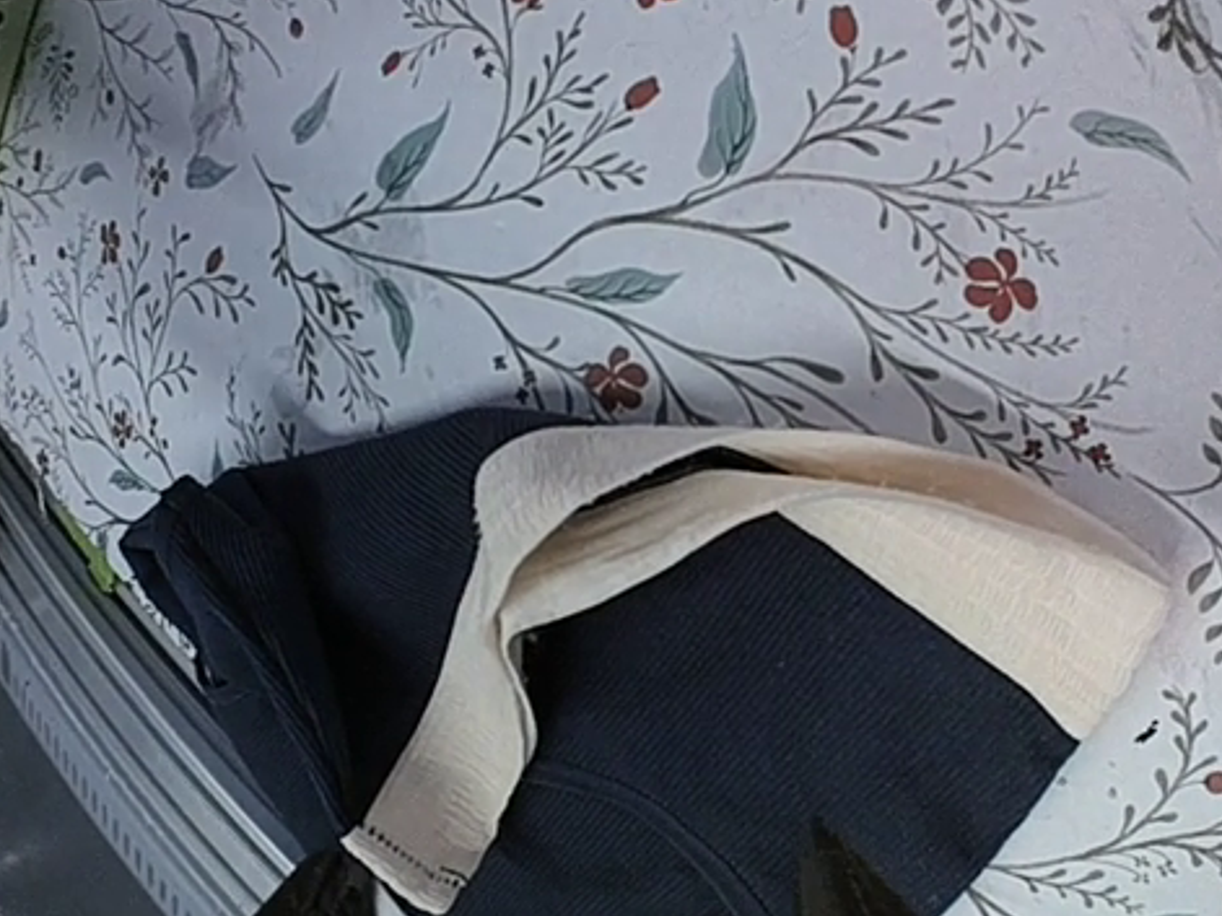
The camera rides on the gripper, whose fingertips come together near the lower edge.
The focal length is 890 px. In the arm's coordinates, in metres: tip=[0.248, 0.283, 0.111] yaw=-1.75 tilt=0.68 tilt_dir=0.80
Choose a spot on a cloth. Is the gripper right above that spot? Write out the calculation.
Cloth: pixel (634, 880)
Going straight down, the gripper lands at: (840, 643)
Offset right in the image ≈ -0.050 m
Offset up in the image ≈ -0.073 m
Image right, in the arm's axes = (cos(yaw), sin(yaw)) = (cos(-1.75), sin(-1.75)) = (-0.178, -0.984)
Image up, in the arm's axes = (-sin(yaw), cos(yaw)) = (0.984, -0.178)
Move = offset right · image right + offset up · image up = -0.050 · (-0.178, -0.984) + (-0.073) · (0.984, -0.178) = (-0.063, 0.062) m
Goal = tip + move = (0.248, 0.283) + (-0.063, 0.062) = (0.185, 0.345) m
Distance to move = √((-0.063)² + 0.062²) = 0.088 m
Lined up (within 0.02 m)? 0.088 ≥ 0.02, so no
